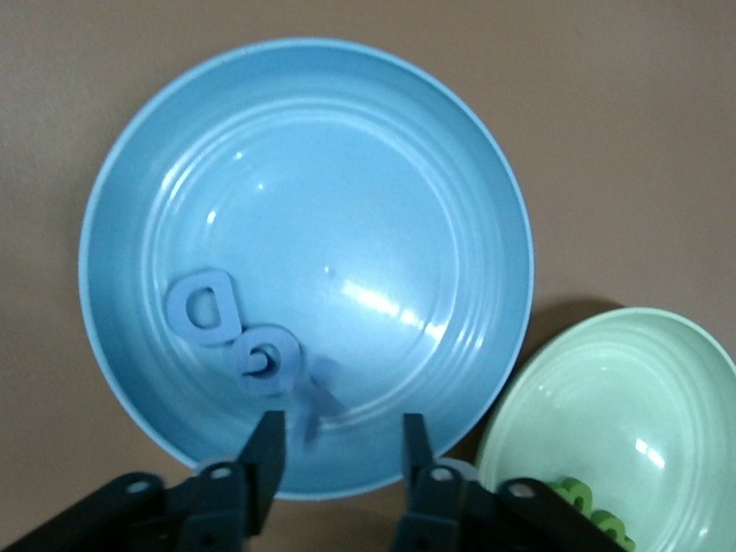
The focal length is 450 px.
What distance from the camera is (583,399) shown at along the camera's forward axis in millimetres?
254

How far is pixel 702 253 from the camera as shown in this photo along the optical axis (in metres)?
0.29

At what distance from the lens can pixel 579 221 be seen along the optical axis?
26.0 cm

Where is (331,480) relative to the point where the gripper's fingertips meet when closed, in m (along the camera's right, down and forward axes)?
(-0.008, 0.029, 0.038)

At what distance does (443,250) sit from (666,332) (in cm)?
14.2

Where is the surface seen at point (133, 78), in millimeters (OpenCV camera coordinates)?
(-102, -87, 190)

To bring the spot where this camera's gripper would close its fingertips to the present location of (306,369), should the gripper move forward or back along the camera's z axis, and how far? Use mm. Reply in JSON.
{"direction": "forward", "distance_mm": 45}

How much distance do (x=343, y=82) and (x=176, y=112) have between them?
7.3cm

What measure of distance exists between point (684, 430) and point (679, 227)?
12.8 centimetres

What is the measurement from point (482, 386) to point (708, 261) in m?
0.20

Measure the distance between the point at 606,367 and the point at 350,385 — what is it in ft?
0.50

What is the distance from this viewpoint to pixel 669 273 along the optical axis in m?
0.28

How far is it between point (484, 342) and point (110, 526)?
0.17 meters

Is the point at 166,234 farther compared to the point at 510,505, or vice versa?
the point at 166,234

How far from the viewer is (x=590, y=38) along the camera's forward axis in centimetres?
25.8

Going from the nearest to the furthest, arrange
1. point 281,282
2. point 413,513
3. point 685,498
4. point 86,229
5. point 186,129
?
point 413,513
point 86,229
point 186,129
point 281,282
point 685,498

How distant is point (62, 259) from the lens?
0.606ft

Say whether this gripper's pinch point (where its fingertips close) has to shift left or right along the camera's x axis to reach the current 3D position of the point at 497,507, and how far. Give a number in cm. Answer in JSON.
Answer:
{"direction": "right", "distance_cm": 4.1}

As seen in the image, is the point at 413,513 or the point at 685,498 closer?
the point at 413,513

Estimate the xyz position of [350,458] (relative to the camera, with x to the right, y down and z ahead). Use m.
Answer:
(-0.010, 0.084, 0.210)

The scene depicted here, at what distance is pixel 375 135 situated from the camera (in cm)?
21.3

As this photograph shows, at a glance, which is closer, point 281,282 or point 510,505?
point 510,505

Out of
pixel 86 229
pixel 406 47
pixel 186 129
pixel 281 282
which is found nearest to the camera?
pixel 86 229

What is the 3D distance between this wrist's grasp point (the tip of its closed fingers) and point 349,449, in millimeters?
50

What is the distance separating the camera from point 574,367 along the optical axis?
0.25 meters

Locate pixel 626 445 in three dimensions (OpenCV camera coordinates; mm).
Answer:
(152, 99, 265)

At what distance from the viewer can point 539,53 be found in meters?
0.25
